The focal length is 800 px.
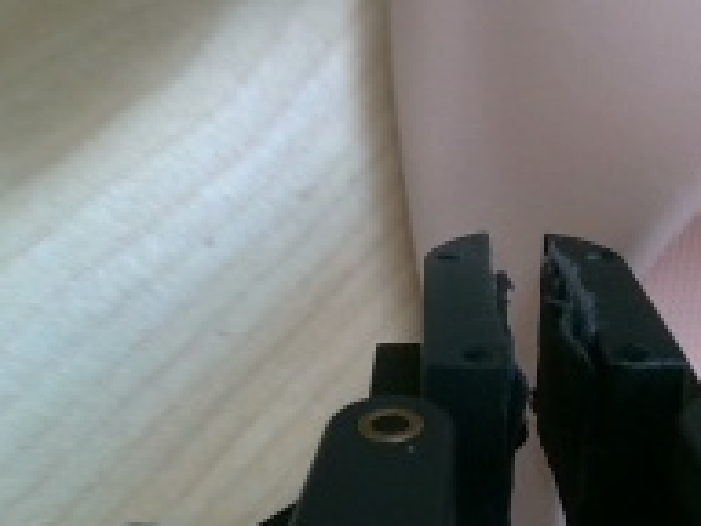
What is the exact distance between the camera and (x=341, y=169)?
0.495 ft

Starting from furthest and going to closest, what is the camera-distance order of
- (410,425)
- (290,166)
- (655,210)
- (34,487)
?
(290,166)
(34,487)
(655,210)
(410,425)

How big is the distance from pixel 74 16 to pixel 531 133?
0.085 meters

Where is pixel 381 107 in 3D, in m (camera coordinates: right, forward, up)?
(0.007, 0.156, 0.030)

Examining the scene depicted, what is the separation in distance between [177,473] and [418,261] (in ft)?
0.182

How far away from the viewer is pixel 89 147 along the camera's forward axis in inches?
5.55

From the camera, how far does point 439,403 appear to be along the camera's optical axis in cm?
7.6

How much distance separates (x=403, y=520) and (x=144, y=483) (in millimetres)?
78

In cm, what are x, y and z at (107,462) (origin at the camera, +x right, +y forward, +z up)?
(-3.7, 12.7, -3.1)

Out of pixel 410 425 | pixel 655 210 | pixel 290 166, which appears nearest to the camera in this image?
pixel 410 425

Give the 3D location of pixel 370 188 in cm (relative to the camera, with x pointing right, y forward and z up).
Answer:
(0.4, 15.1, 1.4)

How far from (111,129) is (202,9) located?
3.0cm

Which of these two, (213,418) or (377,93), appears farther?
(377,93)

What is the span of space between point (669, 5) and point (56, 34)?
10.2 centimetres

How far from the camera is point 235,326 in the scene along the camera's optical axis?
0.138 metres

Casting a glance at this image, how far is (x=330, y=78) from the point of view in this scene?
15.6cm

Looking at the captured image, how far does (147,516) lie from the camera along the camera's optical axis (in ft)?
0.415

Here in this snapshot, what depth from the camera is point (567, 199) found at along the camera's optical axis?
4.12 inches

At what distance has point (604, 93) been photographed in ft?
0.331

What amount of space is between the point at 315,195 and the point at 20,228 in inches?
1.94

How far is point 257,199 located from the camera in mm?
145

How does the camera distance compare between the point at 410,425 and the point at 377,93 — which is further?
the point at 377,93

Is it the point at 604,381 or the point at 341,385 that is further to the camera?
the point at 341,385
